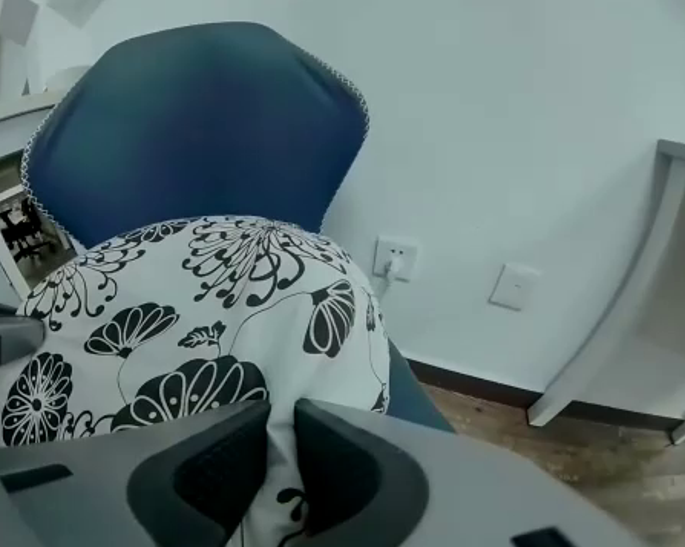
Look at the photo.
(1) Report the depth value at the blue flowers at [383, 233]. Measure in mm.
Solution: not found
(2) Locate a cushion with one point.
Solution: [190, 327]
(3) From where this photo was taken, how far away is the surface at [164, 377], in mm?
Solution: 98
